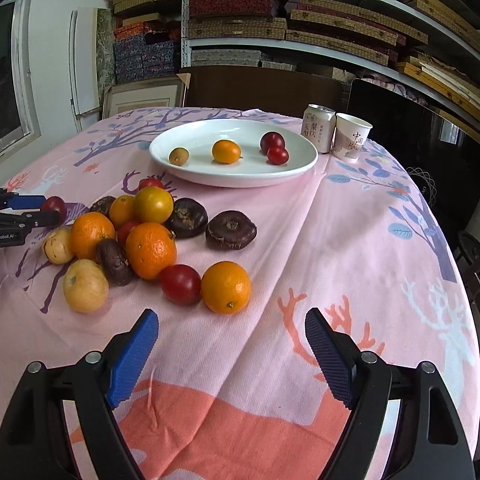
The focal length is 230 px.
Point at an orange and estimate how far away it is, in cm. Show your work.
Location: (226, 285)
Endpoints: (225, 261), (225, 313)
Span in the image = 313 - 261 = 52 px
Real span: about 3.6 cm
Distance from the camera = focal length * real span / span in the image = 230 * 3.6 / 52 = 15.9 cm
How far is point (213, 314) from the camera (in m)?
0.163
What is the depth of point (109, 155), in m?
0.362
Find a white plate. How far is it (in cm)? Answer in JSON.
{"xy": [197, 137], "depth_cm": 38.5}
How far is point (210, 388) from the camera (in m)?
0.125
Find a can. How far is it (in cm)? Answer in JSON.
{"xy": [318, 127], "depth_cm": 35.2}
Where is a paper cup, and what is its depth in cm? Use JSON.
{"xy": [353, 130], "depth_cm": 32.1}
